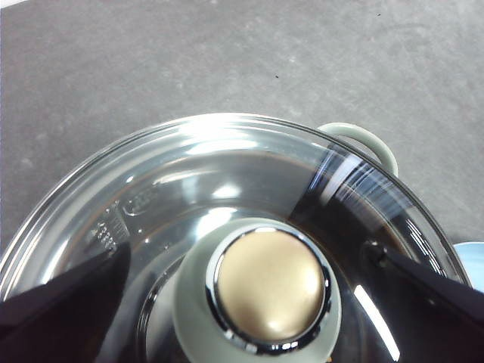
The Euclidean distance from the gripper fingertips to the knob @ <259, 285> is 0.015 meters.
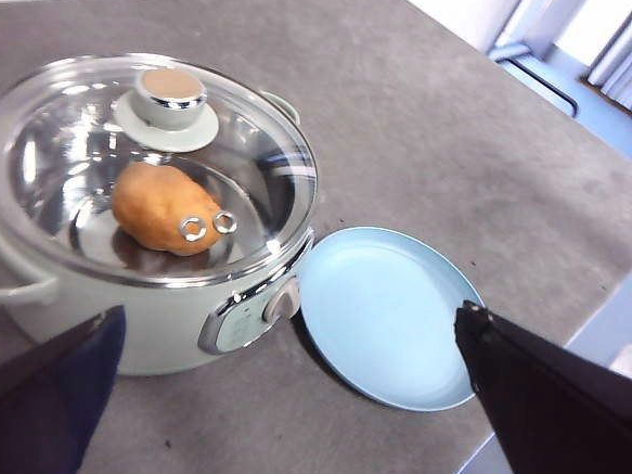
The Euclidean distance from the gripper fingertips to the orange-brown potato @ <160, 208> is 0.265 meters.
